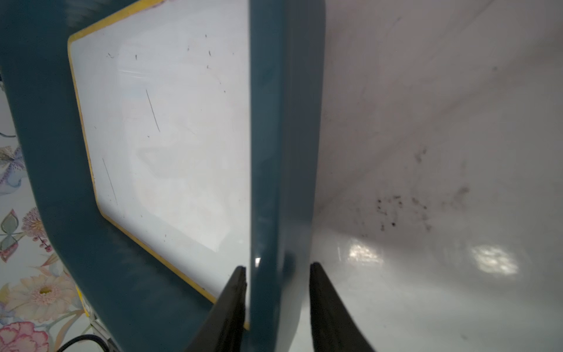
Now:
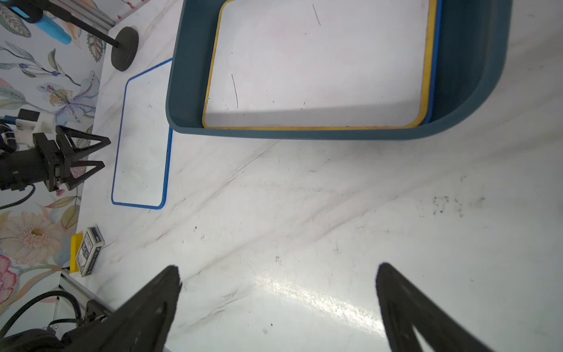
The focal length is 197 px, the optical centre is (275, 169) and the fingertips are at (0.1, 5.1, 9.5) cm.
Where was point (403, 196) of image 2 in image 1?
[333, 205]
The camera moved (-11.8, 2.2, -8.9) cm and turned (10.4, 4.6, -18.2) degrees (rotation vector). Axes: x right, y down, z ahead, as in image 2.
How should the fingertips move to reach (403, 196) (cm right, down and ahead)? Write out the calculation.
Same point in image 1: (333, 205)
Lens distortion: small
With the camera's turn undone = (333, 205) rotated by (-10.4, -4.6, 18.2) degrees = (299, 257)
Disparity in x = 299 − 403 = -104 px
Pixels from centre = 299 − 275 = 24 px
Depth = (focal length × move right − pixels from centre × move ahead) / disparity = (197 × (-11.8) − 24 × (-8.9)) / (-104) = (-2324.6 − (-213.6)) / (-104) = -2111 / (-104) = 20.3 cm
Right of the camera ≈ 13.3 cm
Down from the camera ≈ 2.6 cm
From the fingertips = (right, down, depth) − fingertips = (13.3, 2.6, 20.3) − (0.1, 5.1, 9.5) = (13.2, -2.5, 10.8) cm
Is that point where the fingertips would close? no
